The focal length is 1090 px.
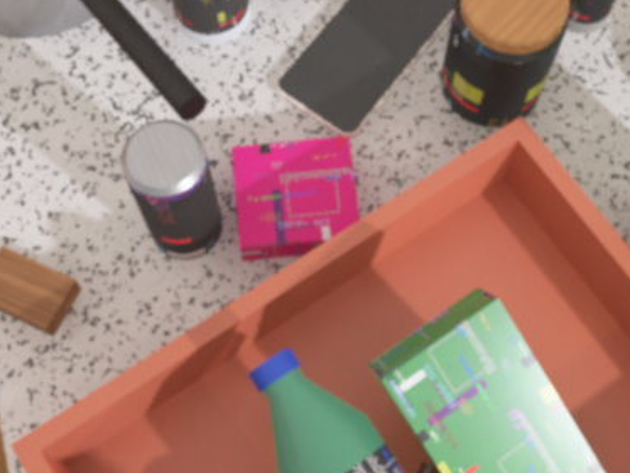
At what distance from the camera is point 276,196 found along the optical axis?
78.8 cm

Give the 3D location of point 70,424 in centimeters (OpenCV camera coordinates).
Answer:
(-15.1, 11.6, 69.0)

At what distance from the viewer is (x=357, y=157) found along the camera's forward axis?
2.720ft

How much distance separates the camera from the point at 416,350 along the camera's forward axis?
2.137 ft

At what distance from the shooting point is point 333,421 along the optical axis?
25.28 inches

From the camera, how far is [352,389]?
76.7 cm

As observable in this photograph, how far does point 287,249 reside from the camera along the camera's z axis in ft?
2.58

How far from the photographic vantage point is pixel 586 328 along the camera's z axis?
0.78 metres

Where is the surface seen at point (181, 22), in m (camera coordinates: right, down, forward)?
(-0.104, -0.167, 0.849)

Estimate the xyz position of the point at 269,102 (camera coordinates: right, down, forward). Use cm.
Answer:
(-3.5, -10.5, 84.5)

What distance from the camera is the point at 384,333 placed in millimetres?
780

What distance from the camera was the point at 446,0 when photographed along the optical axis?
2.839 ft
